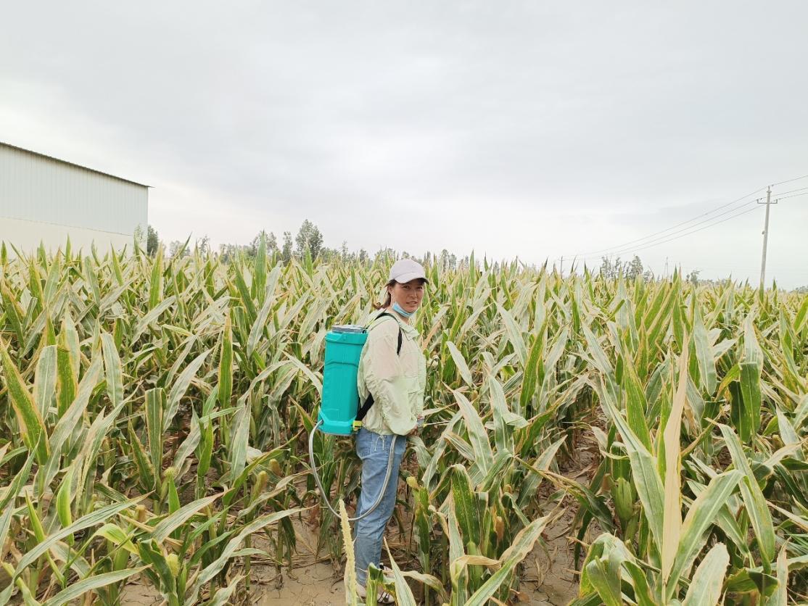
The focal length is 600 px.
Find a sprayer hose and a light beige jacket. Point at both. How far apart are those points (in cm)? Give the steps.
Sprayer hose: at (320, 483), depth ≈ 277.6 cm
Light beige jacket: at (392, 378), depth ≈ 280.8 cm
Offset across the image ≈ 58.8 cm
Depth offset = 280.8 - 277.6 = 3.2 cm
Straight-line distance = sqrt(offset across the image^2 + depth offset^2) = sqrt(58.8^2 + 3.2^2) = 58.9 cm
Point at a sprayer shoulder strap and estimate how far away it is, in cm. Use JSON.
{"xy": [398, 352], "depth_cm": 290.6}
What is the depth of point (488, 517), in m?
2.191
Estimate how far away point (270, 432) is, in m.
3.028
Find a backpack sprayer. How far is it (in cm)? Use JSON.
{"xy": [344, 397], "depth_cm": 283.0}
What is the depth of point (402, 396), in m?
2.848
